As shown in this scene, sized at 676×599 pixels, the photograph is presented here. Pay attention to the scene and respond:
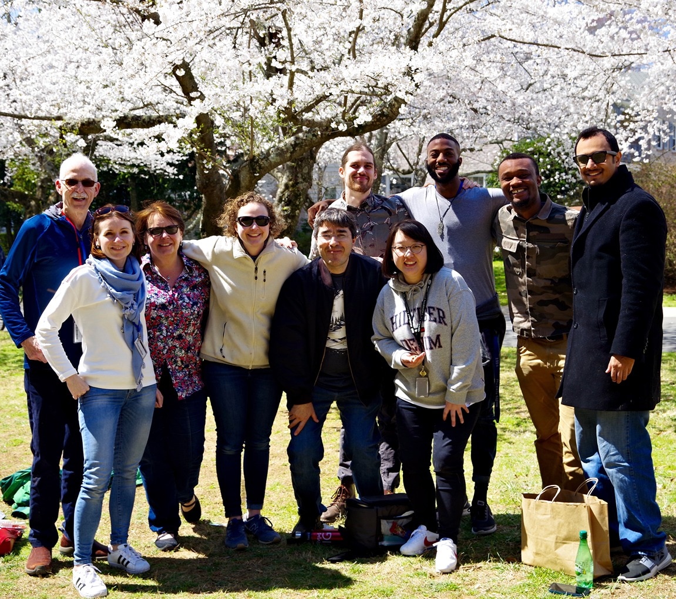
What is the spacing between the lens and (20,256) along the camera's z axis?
12.9ft

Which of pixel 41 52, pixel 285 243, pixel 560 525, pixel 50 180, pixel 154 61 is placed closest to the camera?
pixel 560 525

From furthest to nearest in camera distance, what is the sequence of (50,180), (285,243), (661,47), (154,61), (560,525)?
1. (50,180)
2. (661,47)
3. (154,61)
4. (285,243)
5. (560,525)

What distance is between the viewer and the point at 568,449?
420cm

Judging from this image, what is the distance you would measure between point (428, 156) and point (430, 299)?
3.57 ft

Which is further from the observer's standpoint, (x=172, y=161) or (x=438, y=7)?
(x=172, y=161)

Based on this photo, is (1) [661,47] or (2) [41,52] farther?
(2) [41,52]

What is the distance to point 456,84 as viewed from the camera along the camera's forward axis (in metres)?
15.5

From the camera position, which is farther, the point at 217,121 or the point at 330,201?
the point at 217,121

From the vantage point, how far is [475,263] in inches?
179

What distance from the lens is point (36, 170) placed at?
16.6 metres

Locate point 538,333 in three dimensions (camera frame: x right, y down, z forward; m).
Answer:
(1.16, 0.19, 4.32)

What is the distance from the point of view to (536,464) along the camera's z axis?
5.87 metres

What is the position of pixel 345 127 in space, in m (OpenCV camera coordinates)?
(0.09, -1.91, 8.33)

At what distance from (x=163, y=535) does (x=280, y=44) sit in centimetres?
736

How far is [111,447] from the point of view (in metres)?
3.77

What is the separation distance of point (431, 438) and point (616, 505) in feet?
3.32

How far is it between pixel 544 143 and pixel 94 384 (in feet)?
60.8

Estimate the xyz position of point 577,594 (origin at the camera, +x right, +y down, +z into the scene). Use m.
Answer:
(1.11, 1.37, 3.47)

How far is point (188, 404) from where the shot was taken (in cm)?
434

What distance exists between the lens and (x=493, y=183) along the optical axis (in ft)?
84.9

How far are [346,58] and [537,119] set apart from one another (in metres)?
9.59

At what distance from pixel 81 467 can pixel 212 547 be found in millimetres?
890
